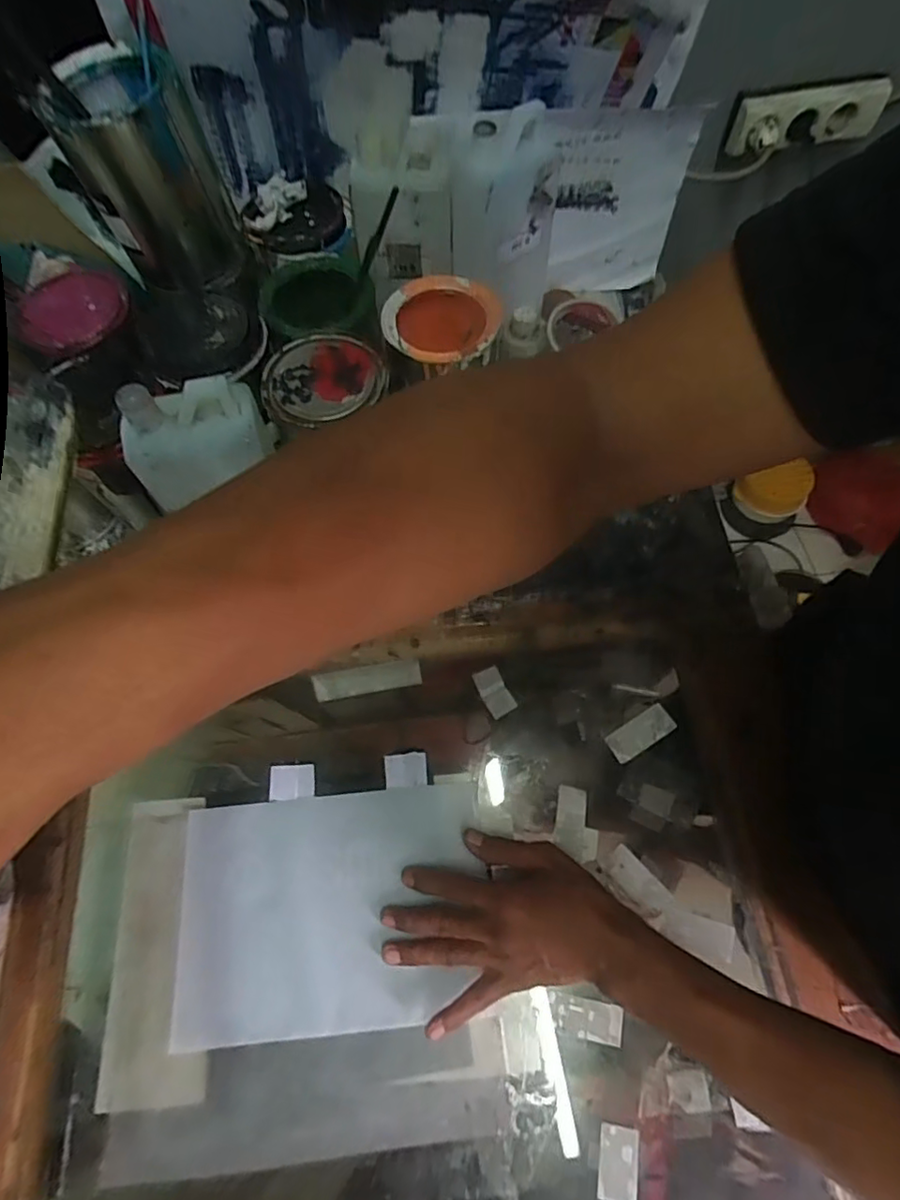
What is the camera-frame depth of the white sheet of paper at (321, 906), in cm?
46.3
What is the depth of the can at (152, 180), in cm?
49.8
